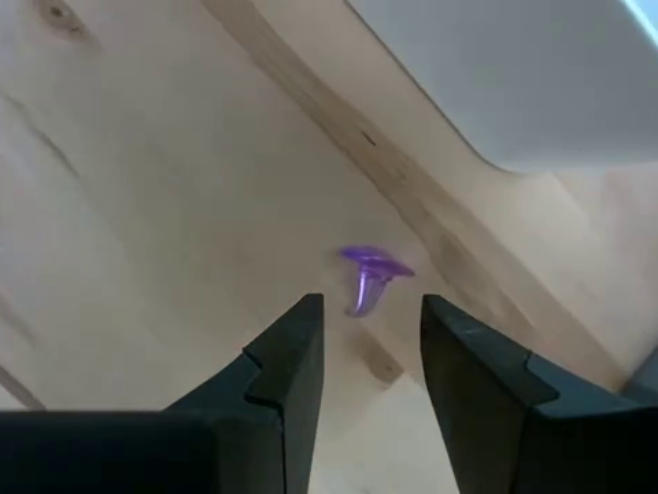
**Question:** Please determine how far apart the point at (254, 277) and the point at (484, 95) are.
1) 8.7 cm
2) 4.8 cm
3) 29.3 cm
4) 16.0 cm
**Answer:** 1)

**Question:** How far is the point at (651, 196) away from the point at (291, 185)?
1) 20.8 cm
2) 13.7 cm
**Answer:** 2)

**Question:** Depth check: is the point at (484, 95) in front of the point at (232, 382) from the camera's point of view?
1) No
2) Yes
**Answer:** 1)

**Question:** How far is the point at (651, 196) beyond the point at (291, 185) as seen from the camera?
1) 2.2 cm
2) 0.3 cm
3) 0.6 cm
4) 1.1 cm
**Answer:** 1)

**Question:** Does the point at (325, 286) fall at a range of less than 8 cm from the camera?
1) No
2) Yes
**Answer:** 1)

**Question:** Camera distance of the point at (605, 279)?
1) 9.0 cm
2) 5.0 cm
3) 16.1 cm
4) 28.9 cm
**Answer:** 3)

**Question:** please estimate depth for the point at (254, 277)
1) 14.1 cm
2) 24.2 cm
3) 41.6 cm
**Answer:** 1)

